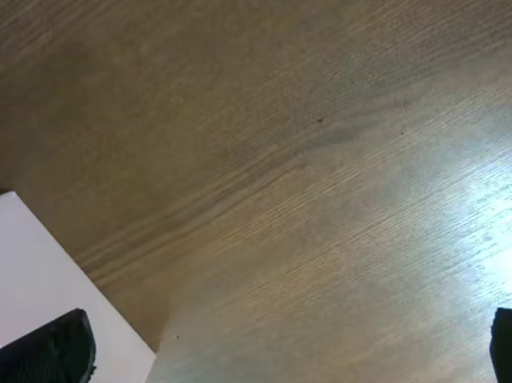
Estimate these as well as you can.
How far do I shift left or right to line up with the box at column 9, row 263? (in m)
=> 0.195 left
fingertips to the box at column 9, row 263, forward component along the approach axis only? (in m) Digits only.
=> 0.156
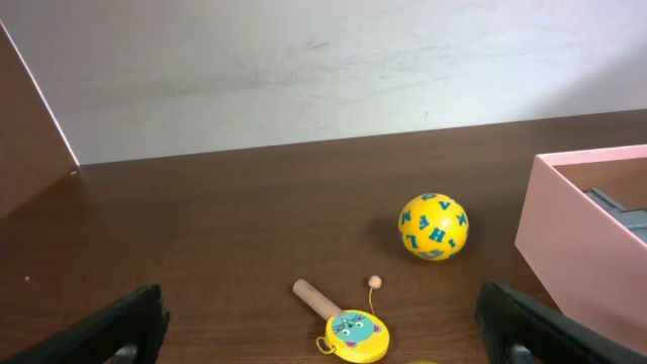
How far do I shift left or right to line up with the yellow rattle drum at column 348, row 329? (in m)
=> 0.019 right
fingertips to the yellow rattle drum at column 348, row 329, forward component along the approach axis only? (in m) Digits only.
=> 0.112
